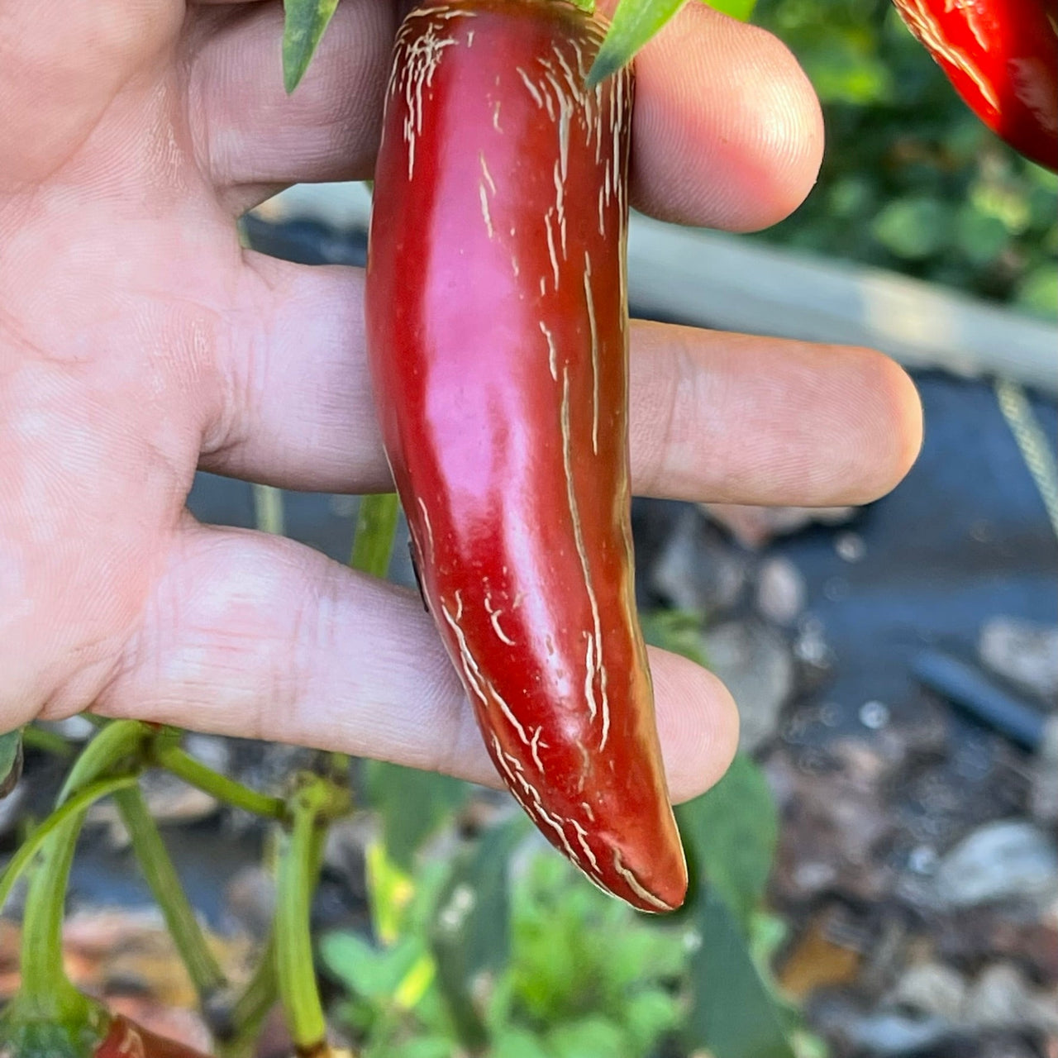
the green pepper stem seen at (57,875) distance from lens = 25.1 centimetres
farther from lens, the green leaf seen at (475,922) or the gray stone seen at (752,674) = the gray stone
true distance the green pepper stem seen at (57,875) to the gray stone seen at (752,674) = 19.3 centimetres
